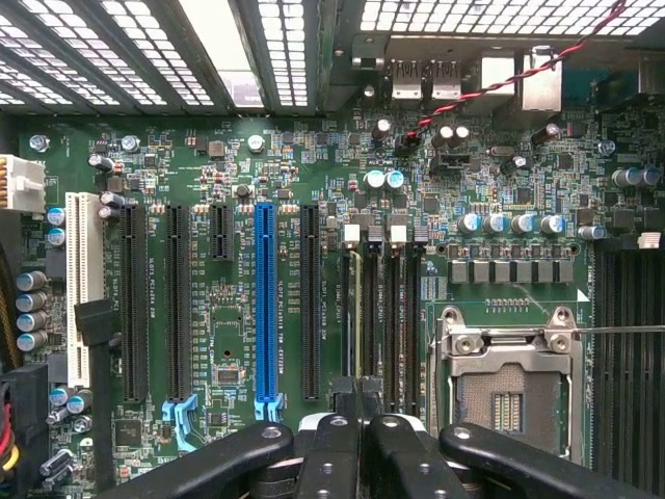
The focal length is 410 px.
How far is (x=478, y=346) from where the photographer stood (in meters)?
0.197

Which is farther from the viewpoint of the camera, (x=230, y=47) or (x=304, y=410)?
(x=304, y=410)

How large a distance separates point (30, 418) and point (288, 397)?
0.112 m

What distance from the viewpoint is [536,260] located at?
199mm

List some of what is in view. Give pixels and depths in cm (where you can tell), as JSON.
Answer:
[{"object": "green board", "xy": [239, 157], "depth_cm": 19.3}, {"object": "ram", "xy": [358, 321]}]

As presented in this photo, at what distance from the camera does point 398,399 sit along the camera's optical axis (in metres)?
0.195

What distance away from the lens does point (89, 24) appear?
11.4 cm

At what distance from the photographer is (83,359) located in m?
0.178

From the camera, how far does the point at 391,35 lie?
0.160 metres

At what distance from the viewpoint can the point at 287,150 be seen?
0.194 m

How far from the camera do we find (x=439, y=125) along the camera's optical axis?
19.6cm

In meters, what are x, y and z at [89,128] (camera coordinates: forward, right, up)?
(0.190, -0.113, 0.059)

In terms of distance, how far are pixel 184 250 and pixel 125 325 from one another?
1.76 inches

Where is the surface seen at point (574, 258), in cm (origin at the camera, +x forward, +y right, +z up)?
(20.1, 12.0, -0.2)

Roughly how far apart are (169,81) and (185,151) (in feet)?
0.137

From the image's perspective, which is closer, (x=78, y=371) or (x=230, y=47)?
(x=230, y=47)

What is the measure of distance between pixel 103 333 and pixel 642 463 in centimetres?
26.3
